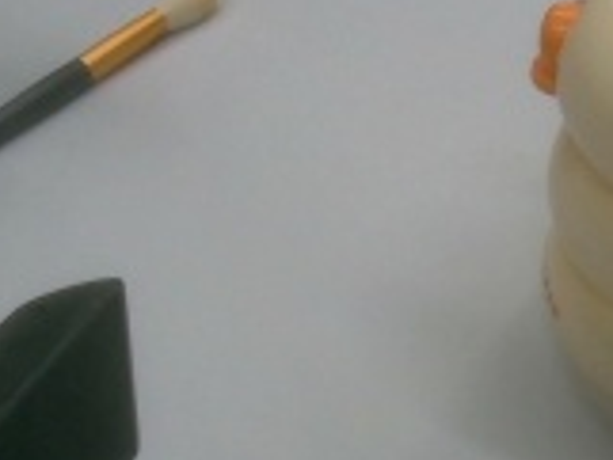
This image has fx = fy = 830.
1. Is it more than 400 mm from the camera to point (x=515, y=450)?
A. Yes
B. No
B. No
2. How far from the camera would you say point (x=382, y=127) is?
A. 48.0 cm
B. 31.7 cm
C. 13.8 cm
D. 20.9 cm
B. 31.7 cm
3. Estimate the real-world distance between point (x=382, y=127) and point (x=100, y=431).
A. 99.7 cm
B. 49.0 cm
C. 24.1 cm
C. 24.1 cm
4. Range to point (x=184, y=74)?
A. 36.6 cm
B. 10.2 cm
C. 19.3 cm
A. 36.6 cm
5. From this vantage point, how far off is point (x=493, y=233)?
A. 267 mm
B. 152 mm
A. 267 mm
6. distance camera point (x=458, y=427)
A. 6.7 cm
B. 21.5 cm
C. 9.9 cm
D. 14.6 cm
B. 21.5 cm
